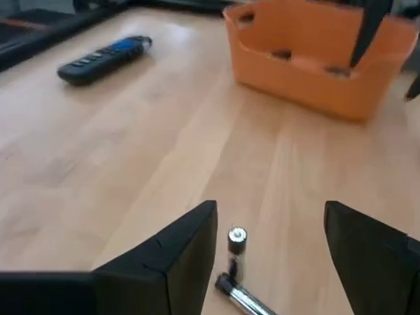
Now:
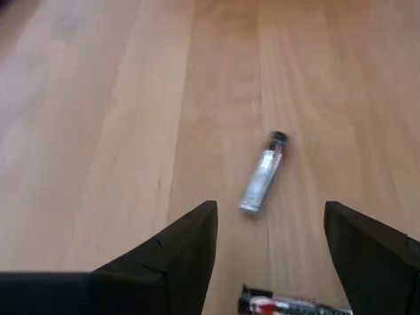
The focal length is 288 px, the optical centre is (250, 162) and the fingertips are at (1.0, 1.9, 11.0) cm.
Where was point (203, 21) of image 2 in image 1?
[243, 119]
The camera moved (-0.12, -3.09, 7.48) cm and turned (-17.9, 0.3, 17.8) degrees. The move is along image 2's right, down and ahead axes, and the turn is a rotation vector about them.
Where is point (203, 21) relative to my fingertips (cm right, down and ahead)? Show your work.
Same point in image 1: (243, 119)
Lens distortion: small
Corrected for the turn = (243, 119) rotated by (17.9, -0.3, -17.8) degrees = (212, 26)
Shift in x = 212 − 203 = 9 px, too small to triangulate
Depth by eye ≈ 21.4 cm
Right of the camera = (x − centre x) × depth ÷ focal length = (203 − 250) × 21.4 ÷ 288 = -3.5 cm
Down from the camera = (y − centre y) × depth ÷ focal length = (21 − 162) × 21.4 ÷ 288 = -10.5 cm
Offset = (right, down, depth) − fingertips = (-3.5, -10.5, 21.4) − (1.0, 1.9, 11.0) = (-4.5, -12.4, 10.4) cm
Between the fingers? no
